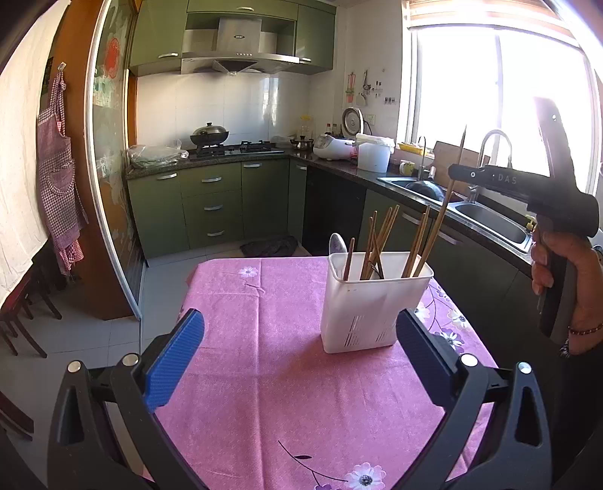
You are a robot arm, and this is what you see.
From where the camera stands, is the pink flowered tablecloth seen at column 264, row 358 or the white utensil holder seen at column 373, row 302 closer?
white utensil holder

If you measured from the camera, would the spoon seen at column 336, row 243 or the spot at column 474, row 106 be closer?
spoon seen at column 336, row 243

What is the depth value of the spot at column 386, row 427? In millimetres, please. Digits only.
227

